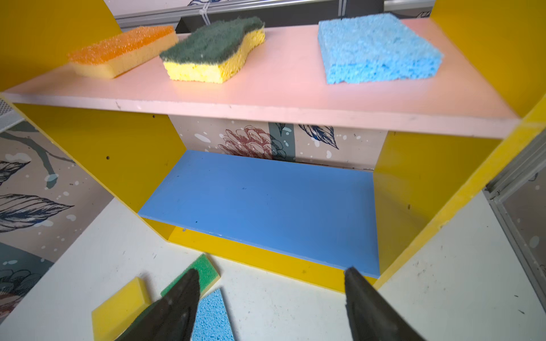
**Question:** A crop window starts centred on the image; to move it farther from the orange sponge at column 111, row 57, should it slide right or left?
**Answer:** right

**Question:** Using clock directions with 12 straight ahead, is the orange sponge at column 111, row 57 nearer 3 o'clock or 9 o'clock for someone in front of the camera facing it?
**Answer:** 3 o'clock

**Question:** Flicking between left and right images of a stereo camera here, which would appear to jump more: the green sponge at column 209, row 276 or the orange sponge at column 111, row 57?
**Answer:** the orange sponge

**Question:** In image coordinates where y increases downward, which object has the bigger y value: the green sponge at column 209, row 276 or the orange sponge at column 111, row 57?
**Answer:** the green sponge

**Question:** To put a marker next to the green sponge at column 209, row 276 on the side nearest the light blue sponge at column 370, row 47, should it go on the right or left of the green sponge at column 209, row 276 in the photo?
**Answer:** right

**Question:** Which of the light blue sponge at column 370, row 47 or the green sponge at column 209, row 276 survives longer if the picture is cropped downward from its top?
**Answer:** the green sponge

